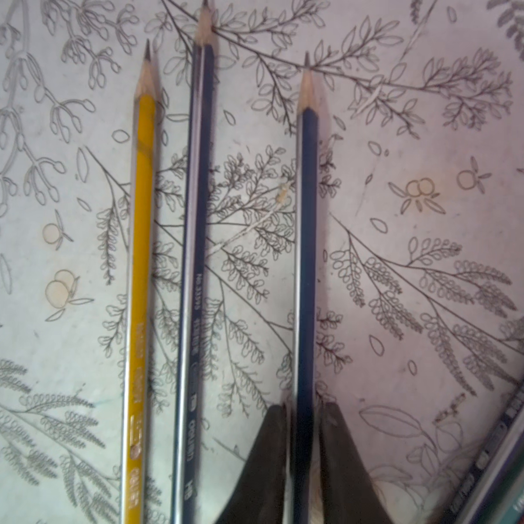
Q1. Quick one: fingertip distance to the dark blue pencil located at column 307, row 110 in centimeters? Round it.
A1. 10 cm

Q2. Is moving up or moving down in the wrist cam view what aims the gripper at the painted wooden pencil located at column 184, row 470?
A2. down

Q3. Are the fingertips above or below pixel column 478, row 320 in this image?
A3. below

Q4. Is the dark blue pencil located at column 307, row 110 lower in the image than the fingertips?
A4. no

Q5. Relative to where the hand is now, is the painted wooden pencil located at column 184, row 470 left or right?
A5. left

